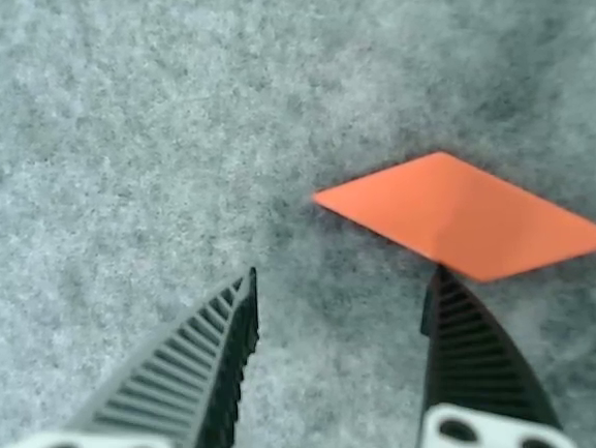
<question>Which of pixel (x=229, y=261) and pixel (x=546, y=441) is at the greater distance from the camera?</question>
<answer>Pixel (x=229, y=261) lies farther out.</answer>
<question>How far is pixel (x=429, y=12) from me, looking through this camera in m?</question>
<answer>Close to 0.119 m.</answer>
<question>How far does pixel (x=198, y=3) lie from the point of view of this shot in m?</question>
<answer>That's 0.126 m.</answer>
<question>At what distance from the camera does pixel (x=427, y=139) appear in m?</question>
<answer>I'd estimate 0.123 m.</answer>
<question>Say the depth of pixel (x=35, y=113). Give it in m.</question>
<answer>I'd say 0.137 m.</answer>
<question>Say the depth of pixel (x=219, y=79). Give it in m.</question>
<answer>The depth is 0.128 m.</answer>
